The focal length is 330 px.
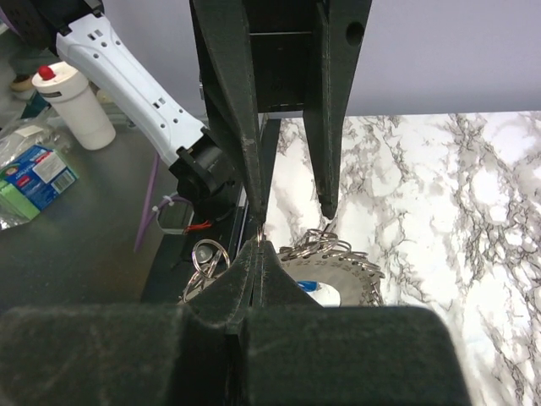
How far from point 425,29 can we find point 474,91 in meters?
0.174

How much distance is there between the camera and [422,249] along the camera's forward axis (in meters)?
0.468

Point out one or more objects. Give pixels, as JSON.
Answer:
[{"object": "blue key", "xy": [308, 286]}]

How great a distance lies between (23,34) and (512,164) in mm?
723

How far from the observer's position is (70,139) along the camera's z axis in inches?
27.84

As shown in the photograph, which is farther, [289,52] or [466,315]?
[466,315]

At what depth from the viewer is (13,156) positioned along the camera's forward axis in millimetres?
625

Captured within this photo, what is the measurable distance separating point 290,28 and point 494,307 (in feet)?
1.387

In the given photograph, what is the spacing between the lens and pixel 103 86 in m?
0.416

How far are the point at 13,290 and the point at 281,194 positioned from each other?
0.448 metres

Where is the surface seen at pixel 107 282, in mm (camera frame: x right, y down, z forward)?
(-248, 117, 496)

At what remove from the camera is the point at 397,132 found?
63.0 cm

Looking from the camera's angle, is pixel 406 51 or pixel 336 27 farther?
pixel 406 51

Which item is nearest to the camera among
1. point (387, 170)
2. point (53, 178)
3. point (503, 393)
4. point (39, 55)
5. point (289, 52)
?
point (289, 52)

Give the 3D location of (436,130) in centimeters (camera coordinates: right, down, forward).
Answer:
(30.8, -13.9, 61.9)

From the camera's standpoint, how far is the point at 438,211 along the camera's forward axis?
0.505 m

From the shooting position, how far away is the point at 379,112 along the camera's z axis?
70.3 centimetres

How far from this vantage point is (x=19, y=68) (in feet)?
7.628
